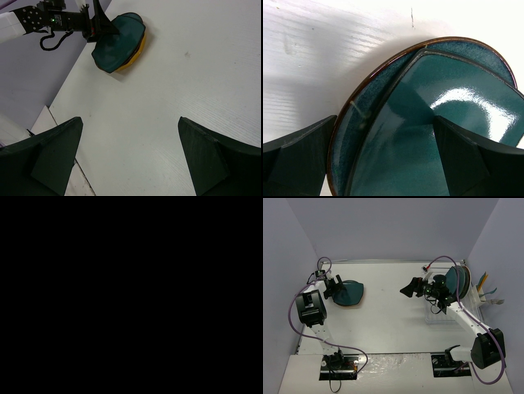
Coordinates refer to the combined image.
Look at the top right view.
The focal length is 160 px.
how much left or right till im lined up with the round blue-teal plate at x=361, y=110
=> 1.7cm left
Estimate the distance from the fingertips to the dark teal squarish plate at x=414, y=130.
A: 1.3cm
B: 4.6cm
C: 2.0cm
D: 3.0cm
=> D
